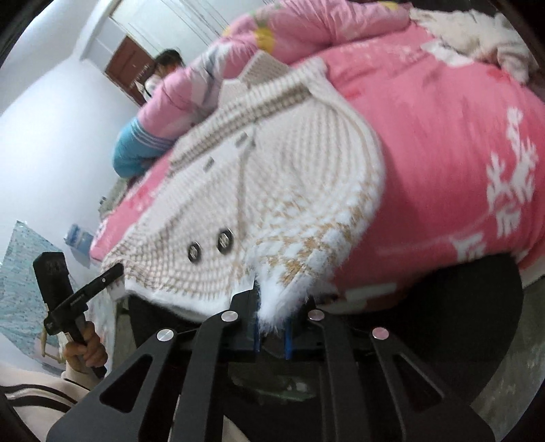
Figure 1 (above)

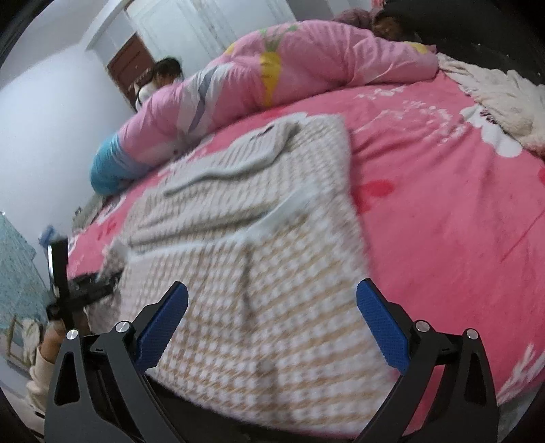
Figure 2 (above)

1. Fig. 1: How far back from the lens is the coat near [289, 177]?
21.0 centimeters.
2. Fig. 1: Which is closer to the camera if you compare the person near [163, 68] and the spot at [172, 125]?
The spot at [172, 125].
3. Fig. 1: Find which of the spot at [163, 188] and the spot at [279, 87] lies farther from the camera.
The spot at [163, 188].
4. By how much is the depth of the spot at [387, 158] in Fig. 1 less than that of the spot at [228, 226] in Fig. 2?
5.9 centimeters.
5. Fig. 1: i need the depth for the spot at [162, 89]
65.8 centimeters.
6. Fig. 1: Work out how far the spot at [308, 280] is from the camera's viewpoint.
9.2 centimeters.
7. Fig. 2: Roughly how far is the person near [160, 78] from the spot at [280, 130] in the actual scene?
139.0 centimeters.
